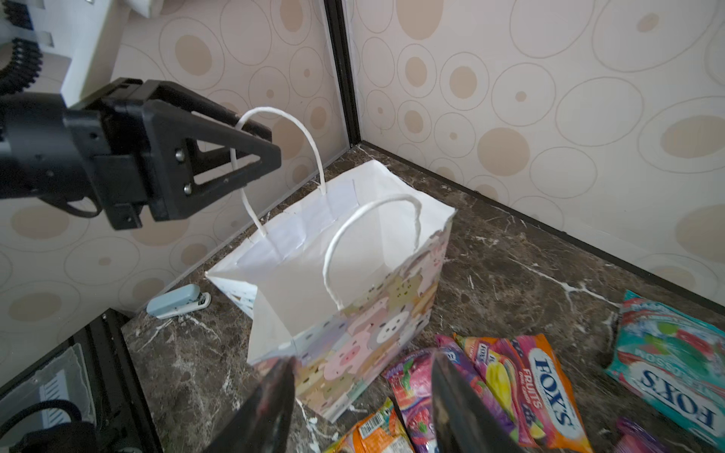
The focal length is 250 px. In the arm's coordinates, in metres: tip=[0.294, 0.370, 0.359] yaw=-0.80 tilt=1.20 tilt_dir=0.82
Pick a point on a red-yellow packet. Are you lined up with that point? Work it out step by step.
Red-yellow packet: pixel (540, 393)
Where the gripper would land if lowered vertically: (392, 438)
Error right in the picture ≈ 0.202 m
Error up in the picture ≈ 0.040 m
Picture right, in the arm's axes = (cos(yaw), sin(yaw)) = (cos(-0.80), sin(-0.80)) = (0.697, -0.717)
Picture up, in the arm's axes = (-sin(yaw), cos(yaw)) = (0.717, 0.697)
Move = error right * picture right + error up * picture up = 0.202 * (0.697, -0.717) + 0.040 * (0.717, 0.697) = (0.169, -0.117) m
New position = tip + move = (0.294, 0.370) + (0.169, -0.117) = (0.463, 0.253) m
Length of the move = sqrt(0.169^2 + (-0.117)^2) = 0.206 m
Lined up (within 0.02 m)? 0.206 >= 0.02, so no
